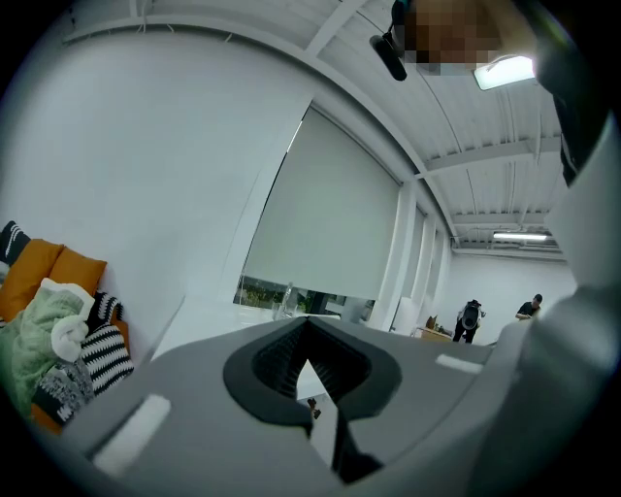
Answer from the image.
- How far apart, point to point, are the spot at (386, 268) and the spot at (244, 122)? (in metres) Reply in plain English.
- The 3D distance between the spot at (386, 268) and the spot at (244, 122) comes to 1.972 m.
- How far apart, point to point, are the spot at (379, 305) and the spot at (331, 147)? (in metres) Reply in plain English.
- The 3D distance between the spot at (379, 305) and the spot at (331, 147) comes to 1.819 m.
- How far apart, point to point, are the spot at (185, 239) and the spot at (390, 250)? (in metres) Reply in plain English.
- The 3D distance between the spot at (185, 239) and the spot at (390, 250) comes to 1.988 m.
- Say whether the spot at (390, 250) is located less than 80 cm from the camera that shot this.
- No
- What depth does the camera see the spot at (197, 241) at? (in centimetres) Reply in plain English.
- From where the picture was taken, the spot at (197, 241) is about 61.7 cm away.
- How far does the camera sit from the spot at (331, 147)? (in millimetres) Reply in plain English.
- The spot at (331, 147) is at a depth of 1188 mm.
